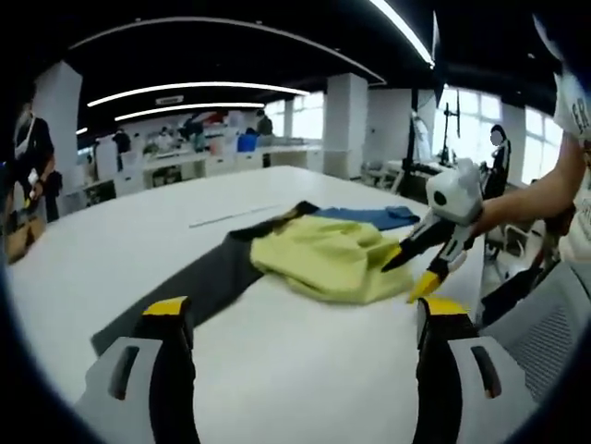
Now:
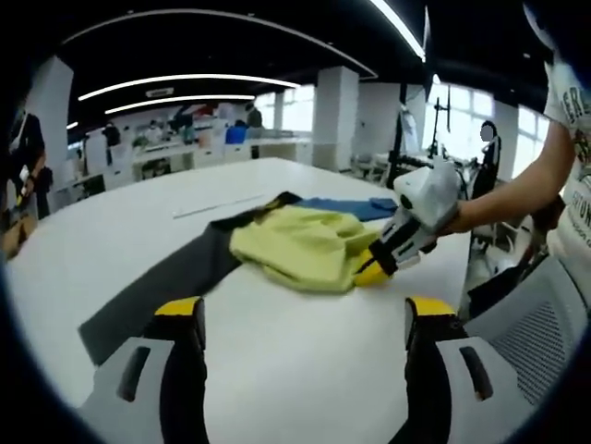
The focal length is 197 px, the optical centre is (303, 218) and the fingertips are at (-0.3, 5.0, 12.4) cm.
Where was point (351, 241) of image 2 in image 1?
[372, 251]
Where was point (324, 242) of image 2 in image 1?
[346, 253]
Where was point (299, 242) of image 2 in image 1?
[320, 253]
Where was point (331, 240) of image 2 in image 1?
[353, 250]
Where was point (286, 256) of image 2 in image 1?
[308, 267]
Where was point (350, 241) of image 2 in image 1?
[371, 251]
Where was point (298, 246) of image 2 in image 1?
[319, 256]
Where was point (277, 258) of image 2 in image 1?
[299, 269]
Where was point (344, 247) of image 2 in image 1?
[366, 257]
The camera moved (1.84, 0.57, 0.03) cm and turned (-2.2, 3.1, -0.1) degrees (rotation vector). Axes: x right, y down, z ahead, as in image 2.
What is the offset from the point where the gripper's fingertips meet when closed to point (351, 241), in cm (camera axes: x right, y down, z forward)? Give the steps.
In image 1: (372, 251)
Lens distortion: small
Without the rotation = (372, 251) rotated by (2.2, -3.1, 0.1) degrees = (360, 243)
Shift in x = 360 - 351 = 9 px, too small to triangulate
Depth by eye ≈ 32.1 cm
Right of the camera ≈ 7.9 cm
Down from the camera ≈ 4.0 cm
Offset = (right, down, depth) - fingertips = (7.9, 4.0, 32.1) - (-0.3, 5.0, 12.4) = (8.2, -1.0, 19.7) cm
Would the fingertips close on that exact spot? no
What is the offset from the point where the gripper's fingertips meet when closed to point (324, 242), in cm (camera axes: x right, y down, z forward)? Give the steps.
In image 1: (346, 253)
Lens distortion: small
Without the rotation = (346, 253) rotated by (2.2, -3.1, 0.1) degrees = (335, 245)
Shift in x = 335 - 324 = 11 px
Pixels from centre = 335 - 303 = 32 px
Depth = (focal length · move right - pixels from centre · move ahead) / shift = (197 · 1.84 - 32 · 0.03) / 11 = (362.48 - 0.96) / 11 = 361.52 / 11 = 32.9 cm
Right of the camera ≈ 3.5 cm
Down from the camera ≈ 4.2 cm
Offset = (right, down, depth) - fingertips = (3.5, 4.2, 32.9) - (-0.3, 5.0, 12.4) = (3.8, -0.8, 20.5) cm
Would the fingertips close on that exact spot? no
